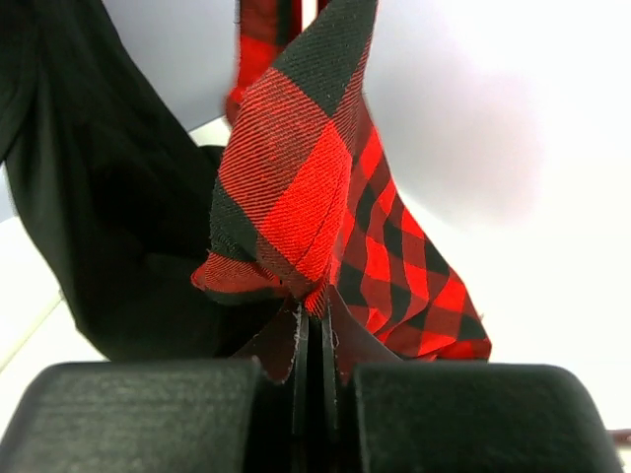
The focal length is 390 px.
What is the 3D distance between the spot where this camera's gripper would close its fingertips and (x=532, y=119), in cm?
40.0

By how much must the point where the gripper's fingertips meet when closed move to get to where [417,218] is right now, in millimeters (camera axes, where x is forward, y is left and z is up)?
(491, -164, 57)

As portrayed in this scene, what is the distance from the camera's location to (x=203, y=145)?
1.955 ft

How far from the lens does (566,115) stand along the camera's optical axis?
401 mm

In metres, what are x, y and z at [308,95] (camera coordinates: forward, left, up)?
(0.099, 0.003, 0.038)

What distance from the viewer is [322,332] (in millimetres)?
98

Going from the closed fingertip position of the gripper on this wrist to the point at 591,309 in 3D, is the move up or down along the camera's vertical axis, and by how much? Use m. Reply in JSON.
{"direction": "down", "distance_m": 0.073}

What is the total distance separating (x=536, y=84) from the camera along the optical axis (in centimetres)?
40.4

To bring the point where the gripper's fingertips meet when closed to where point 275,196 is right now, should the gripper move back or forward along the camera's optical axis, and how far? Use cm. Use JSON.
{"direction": "back", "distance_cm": 4.5}

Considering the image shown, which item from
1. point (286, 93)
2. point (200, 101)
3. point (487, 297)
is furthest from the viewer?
point (200, 101)

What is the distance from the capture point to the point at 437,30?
0.447 m

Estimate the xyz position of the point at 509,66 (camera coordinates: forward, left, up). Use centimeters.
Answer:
(41.4, -20.6, 18.9)

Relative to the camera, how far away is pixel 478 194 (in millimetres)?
535

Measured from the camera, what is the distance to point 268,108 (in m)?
0.098

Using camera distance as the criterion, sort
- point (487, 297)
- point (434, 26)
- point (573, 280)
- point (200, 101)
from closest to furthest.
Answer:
point (434, 26)
point (573, 280)
point (487, 297)
point (200, 101)

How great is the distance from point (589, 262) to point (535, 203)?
97mm

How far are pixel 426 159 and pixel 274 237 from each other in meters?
0.504

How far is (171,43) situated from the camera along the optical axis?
1.708ft

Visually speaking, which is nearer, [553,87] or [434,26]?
[553,87]

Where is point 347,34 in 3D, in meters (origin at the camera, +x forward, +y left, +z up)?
(0.102, -0.007, 0.055)

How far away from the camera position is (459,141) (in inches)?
20.04

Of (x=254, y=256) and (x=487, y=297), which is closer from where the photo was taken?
(x=254, y=256)

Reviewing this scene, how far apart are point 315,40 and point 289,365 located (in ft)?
0.260

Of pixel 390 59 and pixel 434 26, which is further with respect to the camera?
pixel 390 59

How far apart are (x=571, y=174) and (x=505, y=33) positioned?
0.561 feet

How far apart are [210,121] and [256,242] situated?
23.18 inches
